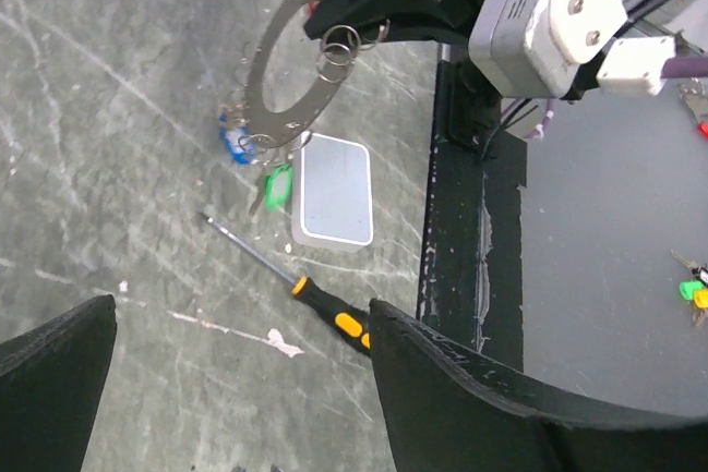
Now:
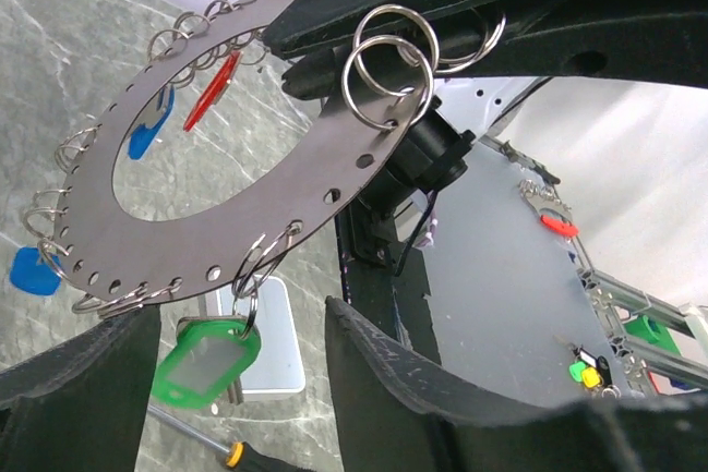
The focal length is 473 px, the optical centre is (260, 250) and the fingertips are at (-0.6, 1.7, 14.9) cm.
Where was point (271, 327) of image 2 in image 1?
[346, 186]
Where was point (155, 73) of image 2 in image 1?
out of view
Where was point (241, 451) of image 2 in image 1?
[304, 284]
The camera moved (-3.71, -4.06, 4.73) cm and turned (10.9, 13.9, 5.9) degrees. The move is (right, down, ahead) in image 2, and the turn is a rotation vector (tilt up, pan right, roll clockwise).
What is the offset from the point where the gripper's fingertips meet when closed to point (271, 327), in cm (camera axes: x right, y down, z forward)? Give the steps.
In image 1: (346, 186)
Lens distortion: small
Corrected for the turn = (346, 186) rotated by (-10.9, -13.9, -5.9) degrees = (228, 274)
Shift in y = 274 − 327 = -53 px
Pixels from centre = 274 − 250 = 24 px
Depth = (focal length × move down − pixels from centre × move ahead) / shift = (473 × (-4.06) − 24 × 4.73) / (-53) = (-1920.38 − 113.52) / (-53) = -2033.9 / (-53) = 38.4 cm
Right of the camera = (x − centre x) × depth / focal length = (271 − 260) × 38.4 / 473 = 0.9 cm
Down from the camera = (y − centre y) × depth / focal length = (327 − 250) × 38.4 / 473 = 6.3 cm
From the fingertips = (right, down, depth) − fingertips = (0.9, 6.3, 38.4) − (-0.6, 1.7, 14.9) = (1.5, 4.6, 23.5) cm
Would closing now pinch that exact spot? no
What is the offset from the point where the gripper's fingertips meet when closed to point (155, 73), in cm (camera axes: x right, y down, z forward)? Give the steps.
In image 1: out of view, so can't triangulate
Depth by eye ≈ 18.1 cm
Right of the camera = (x − centre x) × depth / focal length = (155 − 260) × 18.1 / 473 = -4.0 cm
Down from the camera = (y − centre y) × depth / focal length = (73 − 250) × 18.1 / 473 = -6.8 cm
From the fingertips = (right, down, depth) − fingertips = (-4.0, -6.8, 18.1) − (-0.6, 1.7, 14.9) = (-3.4, -8.5, 3.2) cm
Would closing now pinch that exact spot? no
